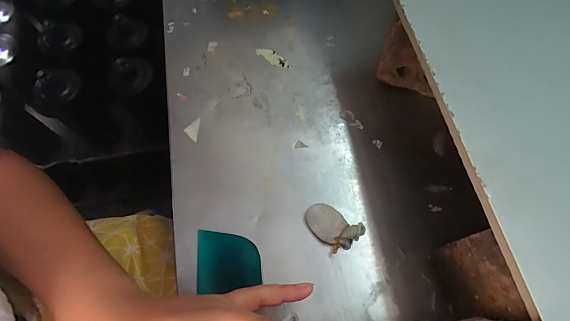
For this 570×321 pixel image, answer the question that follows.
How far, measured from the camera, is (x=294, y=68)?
15.86 inches

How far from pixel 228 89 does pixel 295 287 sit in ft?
0.765

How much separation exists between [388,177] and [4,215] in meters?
0.353

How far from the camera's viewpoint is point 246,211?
325mm

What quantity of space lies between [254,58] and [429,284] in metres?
0.312

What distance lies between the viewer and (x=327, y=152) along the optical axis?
1.161ft

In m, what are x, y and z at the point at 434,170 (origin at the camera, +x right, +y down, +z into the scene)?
(0.160, 0.011, 0.349)

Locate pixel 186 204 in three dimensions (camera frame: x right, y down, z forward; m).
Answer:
(-0.100, 0.044, 0.333)

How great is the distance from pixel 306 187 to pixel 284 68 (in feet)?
0.510

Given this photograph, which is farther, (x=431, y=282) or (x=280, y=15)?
(x=280, y=15)

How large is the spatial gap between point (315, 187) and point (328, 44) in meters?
0.189

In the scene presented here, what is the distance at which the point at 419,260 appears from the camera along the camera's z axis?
312mm

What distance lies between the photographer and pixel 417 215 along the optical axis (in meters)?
0.331

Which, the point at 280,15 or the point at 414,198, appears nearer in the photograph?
the point at 414,198

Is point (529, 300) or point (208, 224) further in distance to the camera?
point (208, 224)

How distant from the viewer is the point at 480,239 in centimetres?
24.2

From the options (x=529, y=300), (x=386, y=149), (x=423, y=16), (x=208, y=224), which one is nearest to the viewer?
(x=529, y=300)

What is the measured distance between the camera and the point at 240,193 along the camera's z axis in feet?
1.098

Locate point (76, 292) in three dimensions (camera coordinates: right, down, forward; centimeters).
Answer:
(-15.0, 9.5, 23.4)

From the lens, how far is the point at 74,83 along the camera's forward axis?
60.2 centimetres

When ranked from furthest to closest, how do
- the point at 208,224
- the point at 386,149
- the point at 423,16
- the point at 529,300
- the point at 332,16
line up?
the point at 332,16 > the point at 386,149 > the point at 208,224 > the point at 423,16 > the point at 529,300

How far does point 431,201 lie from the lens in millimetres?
336

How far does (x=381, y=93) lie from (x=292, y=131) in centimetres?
11.7
